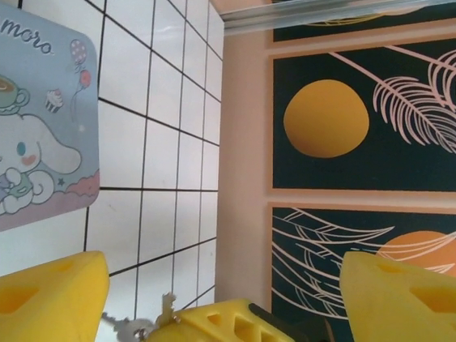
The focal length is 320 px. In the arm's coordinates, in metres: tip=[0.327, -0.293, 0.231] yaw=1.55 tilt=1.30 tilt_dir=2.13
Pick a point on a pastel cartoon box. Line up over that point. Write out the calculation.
Pastel cartoon box: pixel (31, 134)
Going straight down, the gripper lands: left of the image
Gap right in the image ≈ 0.053 m
Gap up in the image ≈ 0.052 m
Image right, in the arm's axes = (cos(yaw), sin(yaw)) = (cos(1.55), sin(1.55)) = (0.021, 1.000)
Image up, in the arm's axes = (-sin(yaw), cos(yaw)) = (-1.000, 0.021)
Move = gap right * image right + gap up * image up = 0.053 * (0.021, 1.000) + 0.052 * (-1.000, 0.021) = (-0.051, 0.054) m
New position = tip + move = (0.327, -0.293) + (-0.051, 0.054) = (0.276, -0.239) m
Distance to move = sqrt((-0.051)^2 + 0.054^2) = 0.074 m
Lined up already (within 0.02 m)? 0.074 >= 0.02, so no
